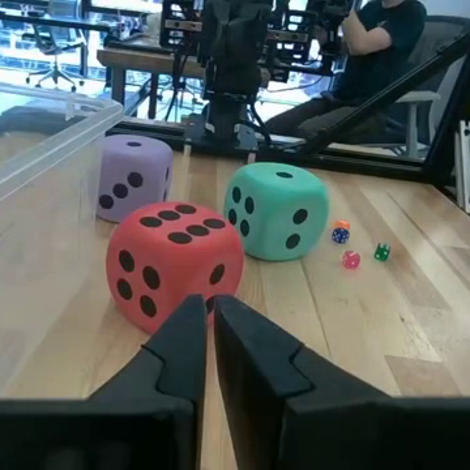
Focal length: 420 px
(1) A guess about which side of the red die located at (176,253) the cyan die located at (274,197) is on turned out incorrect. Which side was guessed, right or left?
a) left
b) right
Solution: a
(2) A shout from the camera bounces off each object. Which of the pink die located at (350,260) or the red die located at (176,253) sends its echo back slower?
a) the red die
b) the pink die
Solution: b
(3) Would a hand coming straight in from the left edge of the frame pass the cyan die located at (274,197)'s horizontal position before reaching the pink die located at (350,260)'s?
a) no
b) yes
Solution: b
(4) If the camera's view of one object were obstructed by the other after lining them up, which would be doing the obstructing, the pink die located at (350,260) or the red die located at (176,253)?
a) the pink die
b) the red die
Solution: b
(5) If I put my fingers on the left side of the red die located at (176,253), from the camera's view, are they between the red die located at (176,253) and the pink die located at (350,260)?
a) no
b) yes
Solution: a
